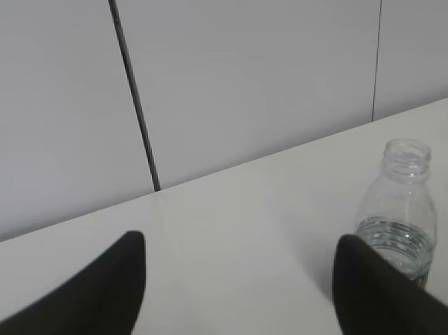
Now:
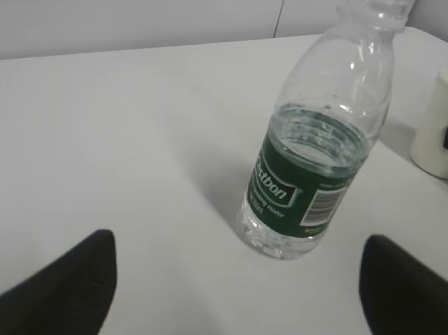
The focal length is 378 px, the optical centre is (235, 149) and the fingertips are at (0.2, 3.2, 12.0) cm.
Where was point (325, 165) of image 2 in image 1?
[406, 265]
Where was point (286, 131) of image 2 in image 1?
[371, 239]
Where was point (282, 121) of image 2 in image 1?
[365, 232]
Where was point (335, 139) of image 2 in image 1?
[411, 243]
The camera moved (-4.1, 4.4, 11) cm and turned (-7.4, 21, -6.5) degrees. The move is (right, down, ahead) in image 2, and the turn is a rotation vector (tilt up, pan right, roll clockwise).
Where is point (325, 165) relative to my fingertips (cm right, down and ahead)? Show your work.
Same point in image 1: (406, 265)
Lens distortion: small
Corrected for the turn = (406, 265) rotated by (7.4, -21, 6.5) degrees = (245, 215)
Disparity in x = 245 − 325 = -80 px
Pixels from centre = 245 − 235 = 10 px
Depth = (focal length × move right − pixels from centre × move ahead) / disparity = (378 × (-4.1) − 10 × 11) / (-80) = (-1549.8 − 110) / (-80) = -1659.8 / (-80) = 20.7 cm
Right of the camera = (x − centre x) × depth / focal length = (325 − 235) × 20.7 / 378 = 4.9 cm
Down from the camera = (y − centre y) × depth / focal length = (165 − 149) × 20.7 / 378 = 0.9 cm
Offset = (right, down, depth) − fingertips = (4.9, 0.9, 20.7) − (0.2, 3.2, 12.0) = (4.7, -2.3, 8.7) cm
Between the fingers? no
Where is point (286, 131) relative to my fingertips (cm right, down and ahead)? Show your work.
Same point in image 1: (371, 239)
Lens distortion: small
Corrected for the turn = (371, 239) rotated by (7.4, -21, 6.5) degrees = (218, 191)
Disparity in x = 218 − 286 = -68 px
Pixels from centre = 218 − 235 = -17 px
Depth = (focal length × move right − pixels from centre × move ahead) / disparity = (378 × (-4.1) − (-17) × 11) / (-68) = (-1549.8 − (-187)) / (-68) = -1362.8 / (-68) = 20.0 cm
Right of the camera = (x − centre x) × depth / focal length = (286 − 235) × 20.0 / 378 = 2.7 cm
Down from the camera = (y − centre y) × depth / focal length = (131 − 149) × 20.0 / 378 = -1.0 cm
Offset = (right, down, depth) − fingertips = (2.7, -1.0, 20.0) − (0.2, 3.2, 12.0) = (2.5, -4.2, 8.0) cm
Between the fingers? no
